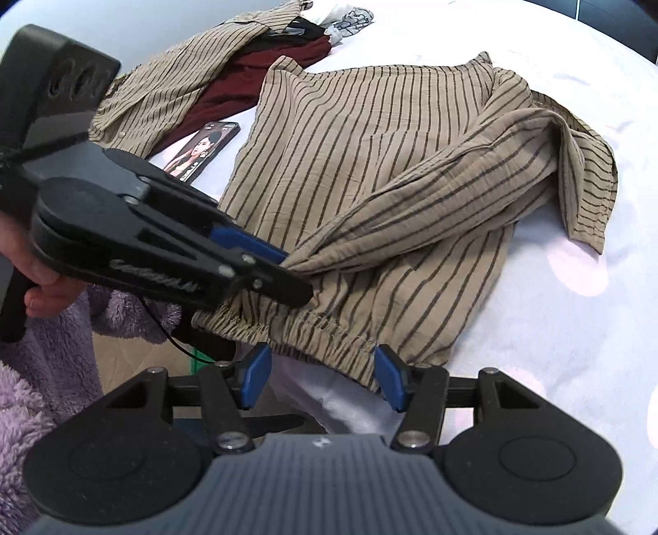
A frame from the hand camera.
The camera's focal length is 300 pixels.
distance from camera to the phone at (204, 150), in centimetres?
35.4
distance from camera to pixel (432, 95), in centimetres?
31.4
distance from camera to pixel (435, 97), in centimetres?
31.0
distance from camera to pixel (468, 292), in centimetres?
18.8
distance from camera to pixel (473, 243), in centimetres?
20.4
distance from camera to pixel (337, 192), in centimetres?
25.3
